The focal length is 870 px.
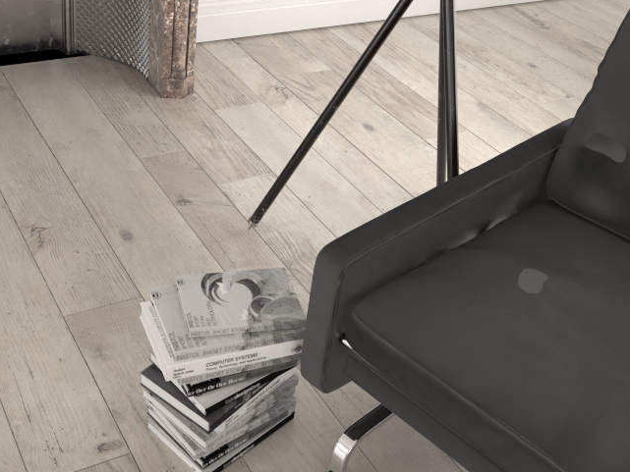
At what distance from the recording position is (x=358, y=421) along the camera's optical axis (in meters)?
1.89

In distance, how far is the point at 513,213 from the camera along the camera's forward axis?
205 centimetres

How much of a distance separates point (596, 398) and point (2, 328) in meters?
1.41

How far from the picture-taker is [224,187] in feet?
9.21

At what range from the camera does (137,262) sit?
243 centimetres

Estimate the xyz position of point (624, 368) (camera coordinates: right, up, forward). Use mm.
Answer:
(526, -224, 1548)

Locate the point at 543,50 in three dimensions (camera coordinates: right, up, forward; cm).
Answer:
(107, 87, 413)

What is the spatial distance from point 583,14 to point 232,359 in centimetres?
357

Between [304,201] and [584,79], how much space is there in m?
1.74

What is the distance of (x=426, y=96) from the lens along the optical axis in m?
3.56

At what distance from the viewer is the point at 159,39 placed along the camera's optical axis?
10.4 feet

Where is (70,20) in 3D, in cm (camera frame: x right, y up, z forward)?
(-98, 87, 338)

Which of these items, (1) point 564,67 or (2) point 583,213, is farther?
(1) point 564,67

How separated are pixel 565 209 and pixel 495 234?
24 cm

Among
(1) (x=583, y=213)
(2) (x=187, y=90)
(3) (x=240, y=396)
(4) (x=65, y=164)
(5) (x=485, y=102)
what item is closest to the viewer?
(3) (x=240, y=396)

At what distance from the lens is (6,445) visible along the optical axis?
186 cm

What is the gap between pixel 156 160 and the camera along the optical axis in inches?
114

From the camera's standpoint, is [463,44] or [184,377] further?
[463,44]

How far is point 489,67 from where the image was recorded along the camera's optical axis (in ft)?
12.8

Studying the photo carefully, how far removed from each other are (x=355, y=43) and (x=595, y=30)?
1332 mm

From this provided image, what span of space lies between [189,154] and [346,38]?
1.32 m

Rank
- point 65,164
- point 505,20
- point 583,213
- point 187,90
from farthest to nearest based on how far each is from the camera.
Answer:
point 505,20 > point 187,90 > point 65,164 > point 583,213

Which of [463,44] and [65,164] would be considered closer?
[65,164]
